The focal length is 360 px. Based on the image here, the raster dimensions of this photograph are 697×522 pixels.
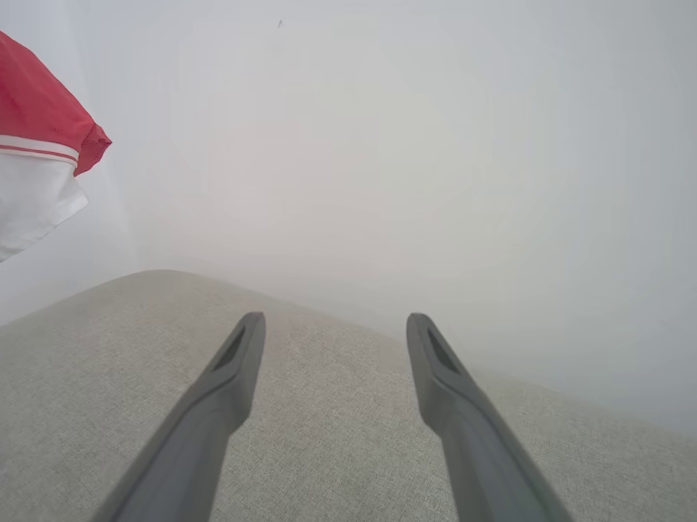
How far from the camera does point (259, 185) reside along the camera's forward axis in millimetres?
579

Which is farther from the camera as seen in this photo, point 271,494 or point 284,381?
point 284,381

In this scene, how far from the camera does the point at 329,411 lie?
0.988 ft

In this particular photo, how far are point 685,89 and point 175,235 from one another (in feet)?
2.625

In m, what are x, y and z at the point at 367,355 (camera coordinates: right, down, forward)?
(0.019, 0.098, 0.374)

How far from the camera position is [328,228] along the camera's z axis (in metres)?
0.541

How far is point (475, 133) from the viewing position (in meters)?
0.399

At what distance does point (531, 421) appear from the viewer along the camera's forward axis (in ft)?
0.995

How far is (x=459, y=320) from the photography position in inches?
19.17

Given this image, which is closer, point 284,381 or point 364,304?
point 284,381

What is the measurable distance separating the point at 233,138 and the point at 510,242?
1.434ft

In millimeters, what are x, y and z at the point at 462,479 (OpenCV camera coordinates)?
(22, 42, 70)

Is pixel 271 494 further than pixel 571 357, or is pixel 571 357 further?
pixel 571 357

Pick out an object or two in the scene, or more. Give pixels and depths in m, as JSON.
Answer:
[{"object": "pale wall", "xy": [412, 145], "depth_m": 0.436}]

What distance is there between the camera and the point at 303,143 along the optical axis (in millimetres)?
508

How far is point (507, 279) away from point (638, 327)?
0.450 ft

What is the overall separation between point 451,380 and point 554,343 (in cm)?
42.5

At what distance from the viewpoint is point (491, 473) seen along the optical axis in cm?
6.4
